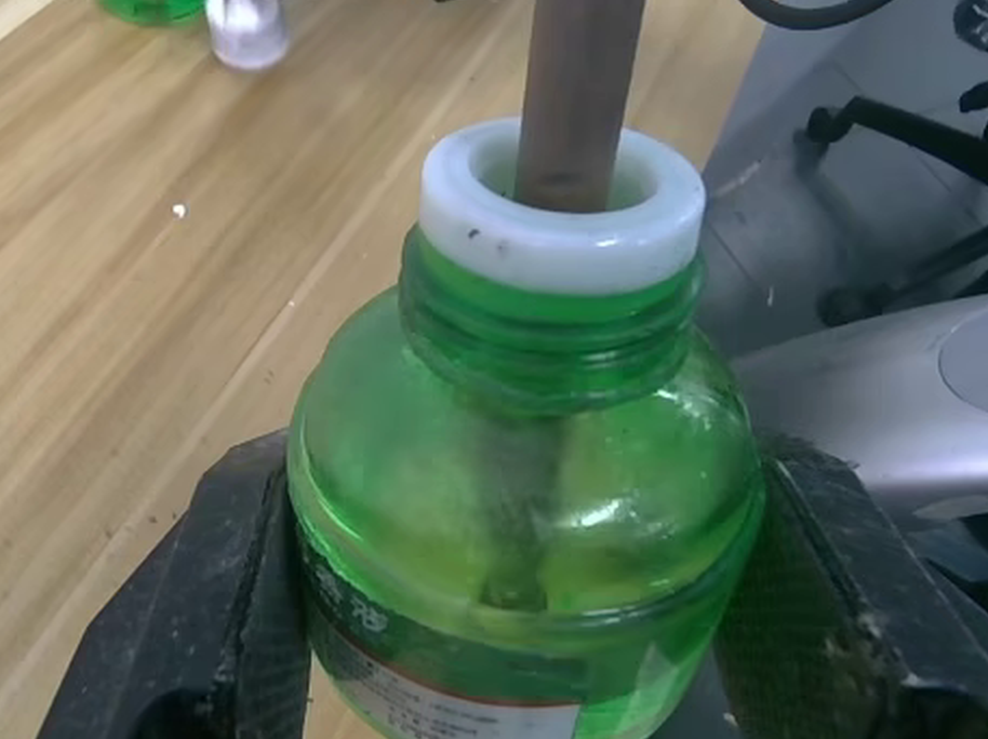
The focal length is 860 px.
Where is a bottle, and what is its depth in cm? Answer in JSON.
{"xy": [526, 487], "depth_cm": 6.5}
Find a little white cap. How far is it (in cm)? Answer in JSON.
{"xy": [247, 22], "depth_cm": 30.6}
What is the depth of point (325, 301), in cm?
26.7
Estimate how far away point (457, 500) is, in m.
0.066
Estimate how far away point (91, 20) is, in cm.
32.4
